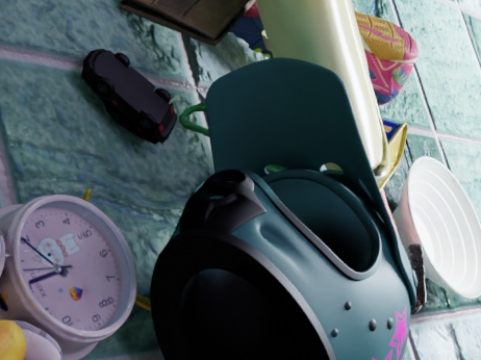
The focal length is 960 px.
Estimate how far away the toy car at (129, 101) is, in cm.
79.0
